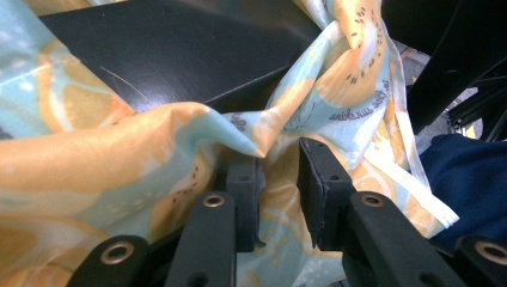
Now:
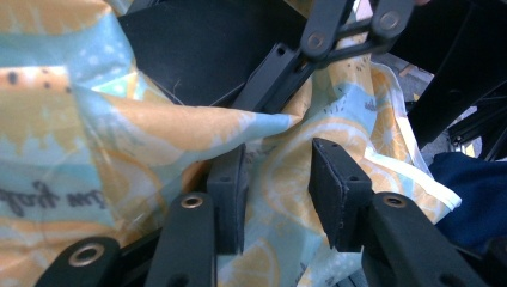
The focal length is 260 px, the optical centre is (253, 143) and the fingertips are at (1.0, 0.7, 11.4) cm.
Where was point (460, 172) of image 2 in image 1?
[460, 154]
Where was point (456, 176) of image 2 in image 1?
[455, 158]
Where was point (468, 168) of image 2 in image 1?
[467, 149]
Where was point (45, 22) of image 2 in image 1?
out of view
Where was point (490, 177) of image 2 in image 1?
[491, 158]
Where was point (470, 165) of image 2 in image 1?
[469, 146]
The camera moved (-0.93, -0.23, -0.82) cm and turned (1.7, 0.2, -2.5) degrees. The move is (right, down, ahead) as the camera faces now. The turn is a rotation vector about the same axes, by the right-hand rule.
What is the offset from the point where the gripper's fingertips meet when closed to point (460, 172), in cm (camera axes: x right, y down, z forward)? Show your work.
In image 1: (460, 154)
Lens distortion: small
Corrected for the turn = (460, 154) rotated by (-1.7, -0.2, 2.5) degrees = (458, 171)
Parallax in x = 458 - 460 = -2 px, too small to triangulate
Depth by eye ~ 25.9 cm
Right of the camera ~ 20.9 cm
Down from the camera ~ 2.9 cm
From the fingertips = (right, down, depth) - fingertips = (20.9, 2.9, 25.9) - (1.0, 0.7, 11.4) = (19.9, 2.2, 14.5) cm
Between the fingers? no
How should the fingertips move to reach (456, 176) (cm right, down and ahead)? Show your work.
In image 1: (455, 158)
Lens distortion: small
Corrected for the turn = (455, 158) rotated by (-1.7, -0.2, 2.5) degrees = (453, 174)
Parallax in x = 453 - 456 = -3 px, too small to triangulate
Depth by eye ~ 25.8 cm
Right of the camera ~ 20.3 cm
Down from the camera ~ 3.3 cm
From the fingertips = (right, down, depth) - fingertips = (20.3, 3.3, 25.8) - (1.0, 0.7, 11.4) = (19.3, 2.6, 14.4) cm
Between the fingers? no
